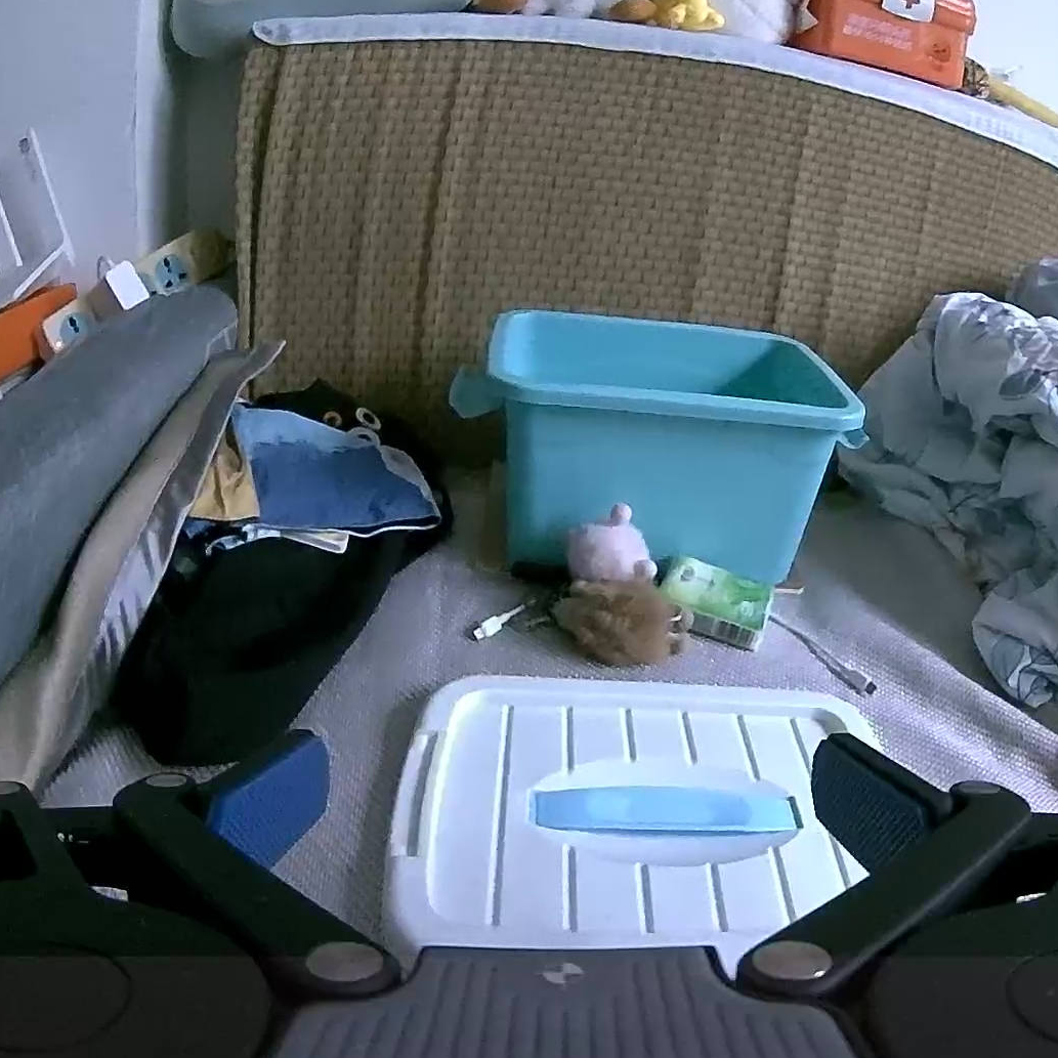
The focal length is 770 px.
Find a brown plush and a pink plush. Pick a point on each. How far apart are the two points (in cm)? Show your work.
Brown plush: pixel (622, 626), depth ≈ 46.5 cm
Pink plush: pixel (608, 544), depth ≈ 48.8 cm
Difference across the image ≈ 5.1 cm
Depth difference = 48.8 − 46.5 = 2.3 cm
Total distance = √(difference across the image² + depth difference²) = √(5.1² + 2.3²) = 5.6 cm
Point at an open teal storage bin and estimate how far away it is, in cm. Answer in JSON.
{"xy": [663, 441], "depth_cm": 49.3}
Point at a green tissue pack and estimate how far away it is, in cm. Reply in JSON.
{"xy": [719, 600], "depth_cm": 50.6}
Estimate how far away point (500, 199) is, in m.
0.638
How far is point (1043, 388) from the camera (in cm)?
47.2
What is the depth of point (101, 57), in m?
0.531
